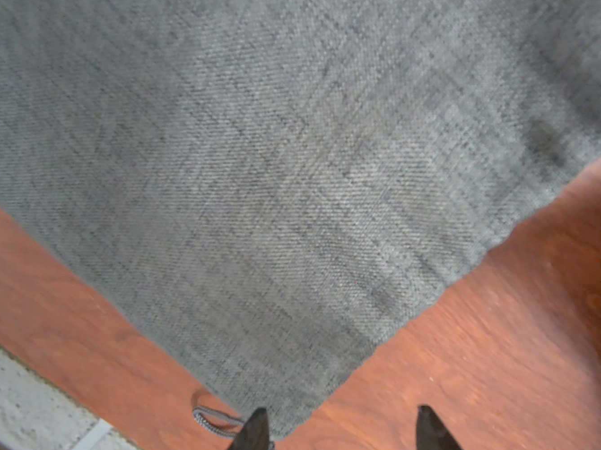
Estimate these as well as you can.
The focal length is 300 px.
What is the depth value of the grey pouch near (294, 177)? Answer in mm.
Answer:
About 104 mm from the camera.
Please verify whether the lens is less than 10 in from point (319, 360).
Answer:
Yes
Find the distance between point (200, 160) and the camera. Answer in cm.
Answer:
11.6 cm or so.
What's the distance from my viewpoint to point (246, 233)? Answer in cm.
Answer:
The camera is 11.8 cm from point (246, 233).
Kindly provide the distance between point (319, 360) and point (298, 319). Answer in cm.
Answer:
My estimate is 2.0 cm.
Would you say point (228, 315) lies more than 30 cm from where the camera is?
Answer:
No
